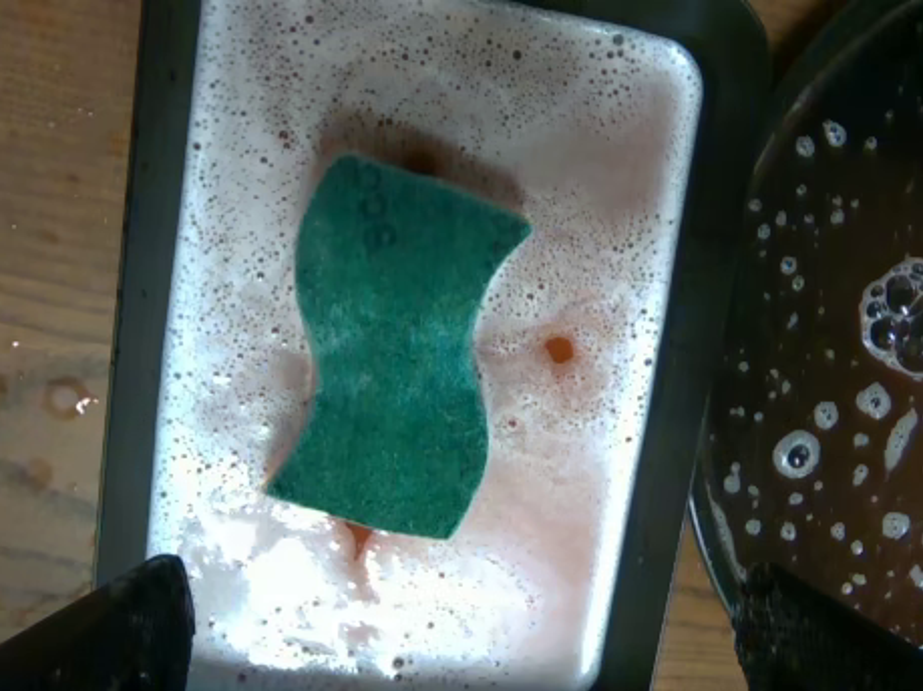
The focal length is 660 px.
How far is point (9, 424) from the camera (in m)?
0.222
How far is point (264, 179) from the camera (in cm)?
21.6
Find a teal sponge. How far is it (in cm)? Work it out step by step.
Position in the image: (401, 344)
Endpoints: (358, 524), (424, 176)
Size in the image = √((424 - 358)² + (524 - 176)²) = 354 px
Actual size ≈ 11.6 cm
Depth = focal length · actual size / size in the image = 660 · 11.6 / 354 = 21.6 cm
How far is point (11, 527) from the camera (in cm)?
22.6
